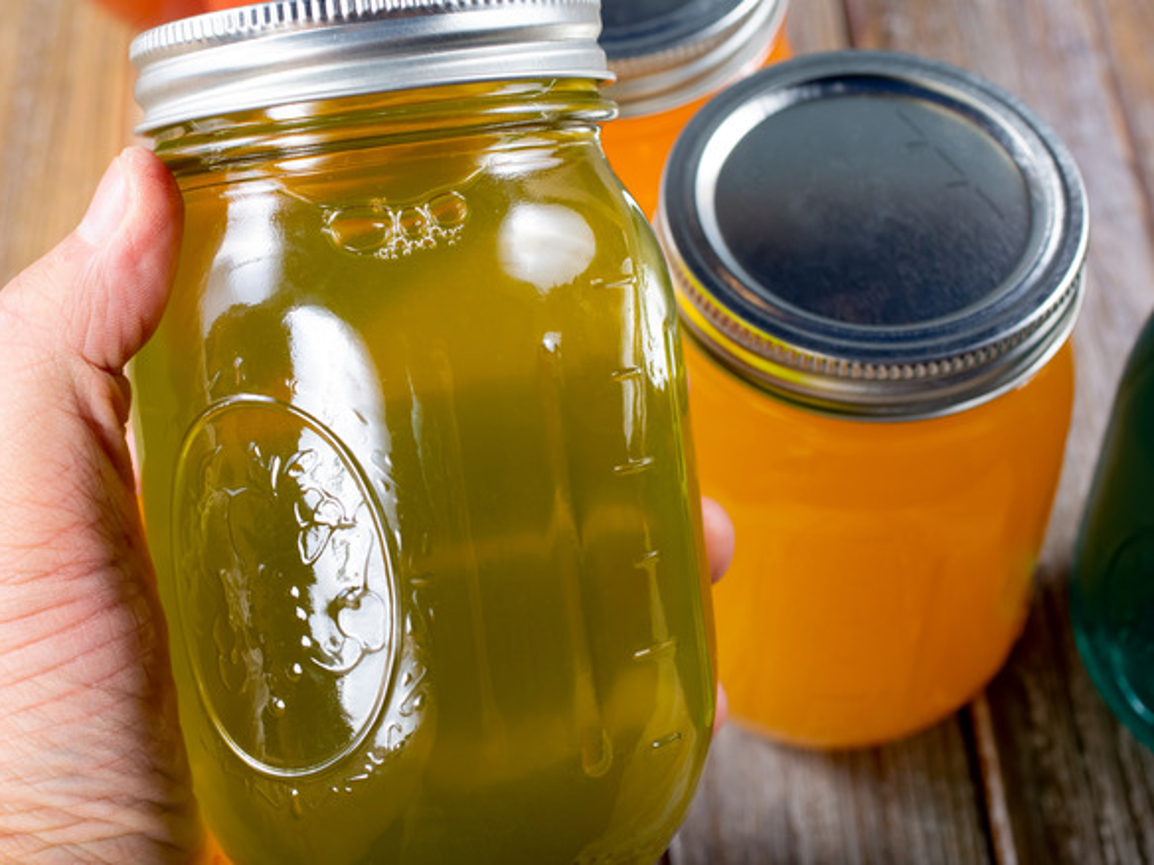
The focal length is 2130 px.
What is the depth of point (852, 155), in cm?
44.2
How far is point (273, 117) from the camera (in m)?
0.37
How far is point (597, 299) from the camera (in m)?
0.38
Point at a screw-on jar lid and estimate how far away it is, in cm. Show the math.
Pixel: (874, 234)
Endpoints: (664, 194), (1079, 273)
Apparent size = sqrt((1079 - 664)**2 + (273 - 194)**2) = 422 px
Physical size ~ 8.5 cm
Distance = focal length * physical size / apparent size = 2130 * 8.5 / 422 = 42.9 cm
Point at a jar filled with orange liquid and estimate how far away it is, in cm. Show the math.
Pixel: (874, 378)
Endpoints: (868, 739), (874, 58)
Apparent size = sqrt((874 - 868)**2 + (739 - 58)**2) = 681 px
Physical size ~ 14.1 cm
Distance = focal length * physical size / apparent size = 2130 * 14.1 / 681 = 44.1 cm
